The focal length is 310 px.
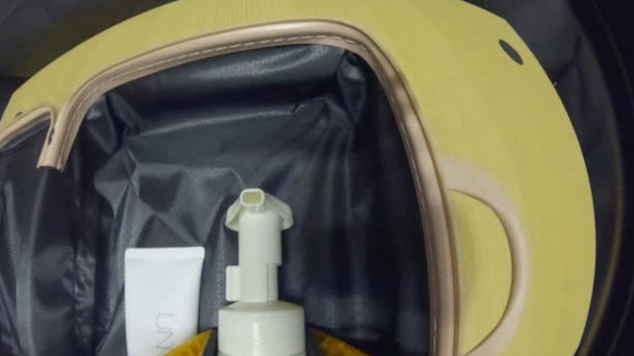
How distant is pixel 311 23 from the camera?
0.630 ft

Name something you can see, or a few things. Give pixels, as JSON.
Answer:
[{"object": "tube", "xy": [162, 302]}, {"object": "open suitcase", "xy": [409, 138]}]

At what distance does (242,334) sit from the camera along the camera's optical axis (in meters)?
0.099

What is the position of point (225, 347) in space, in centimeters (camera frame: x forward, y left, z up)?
(9.9, 3.3, -7.5)

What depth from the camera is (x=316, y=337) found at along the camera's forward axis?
0.118 meters

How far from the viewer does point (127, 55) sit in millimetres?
348

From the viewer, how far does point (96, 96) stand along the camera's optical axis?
0.193 m

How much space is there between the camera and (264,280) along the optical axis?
119 mm

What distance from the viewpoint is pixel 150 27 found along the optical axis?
1.196ft

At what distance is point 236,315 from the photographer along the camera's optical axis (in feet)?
0.342
